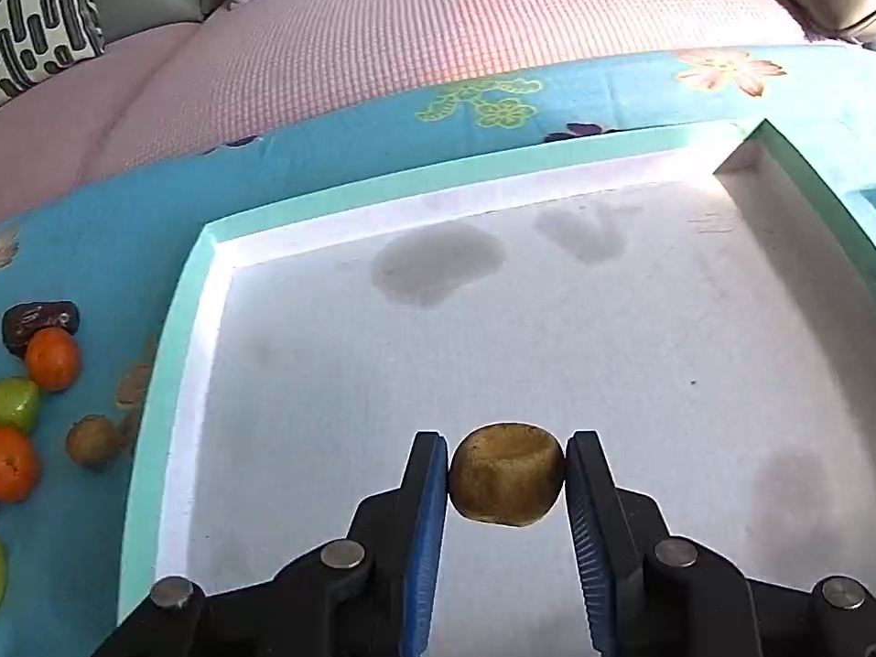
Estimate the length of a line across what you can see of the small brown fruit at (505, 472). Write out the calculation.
True size ≈ 2.3 cm
Endpoints: (500, 524), (511, 423)
Size in the image = √((511 - 500)² + (524 - 423)²) = 102 px
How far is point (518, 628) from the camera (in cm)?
15.4
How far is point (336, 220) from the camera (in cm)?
26.5
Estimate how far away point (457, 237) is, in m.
0.27
